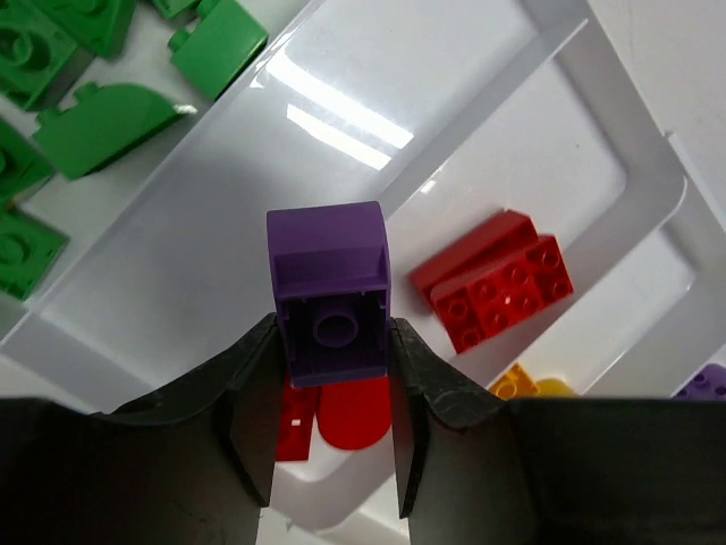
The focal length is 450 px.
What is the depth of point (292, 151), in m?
0.203
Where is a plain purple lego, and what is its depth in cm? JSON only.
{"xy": [329, 250], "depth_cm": 11.6}
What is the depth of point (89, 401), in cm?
19.0
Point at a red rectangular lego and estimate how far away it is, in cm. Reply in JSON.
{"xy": [480, 303], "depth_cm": 20.2}
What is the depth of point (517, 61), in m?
0.204
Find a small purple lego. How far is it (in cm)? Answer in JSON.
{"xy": [707, 386], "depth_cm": 30.6}
